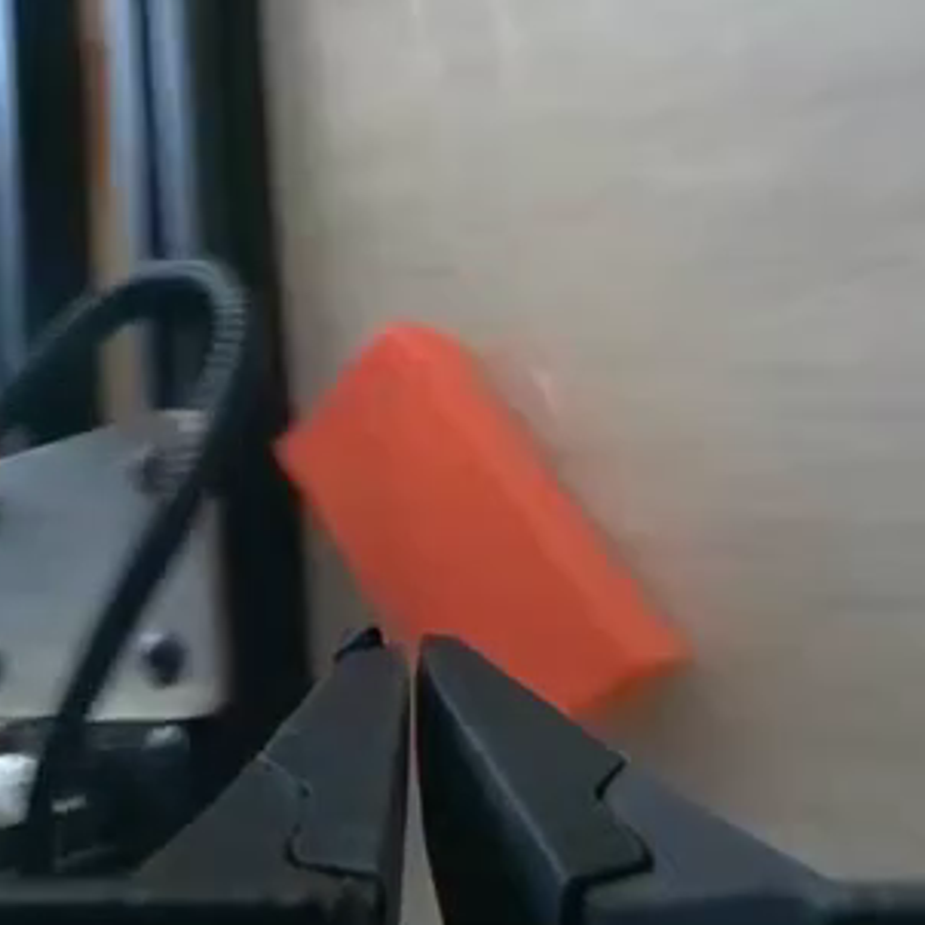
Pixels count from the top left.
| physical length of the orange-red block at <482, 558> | 6 cm |
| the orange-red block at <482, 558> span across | 3 cm |
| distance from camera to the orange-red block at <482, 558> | 13 cm |
